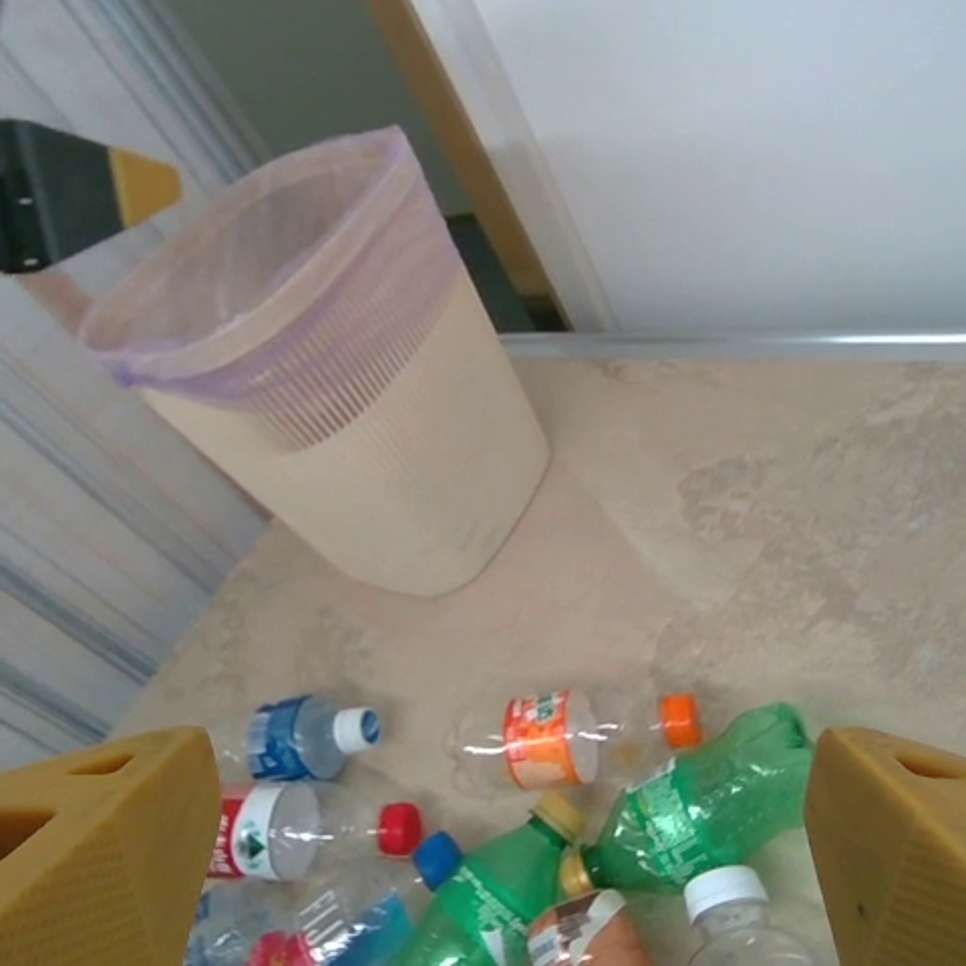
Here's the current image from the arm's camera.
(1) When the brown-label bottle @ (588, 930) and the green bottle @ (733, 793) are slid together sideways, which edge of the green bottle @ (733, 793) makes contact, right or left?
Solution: Left.
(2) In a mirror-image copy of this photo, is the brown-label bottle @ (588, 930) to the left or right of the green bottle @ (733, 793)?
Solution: Right.
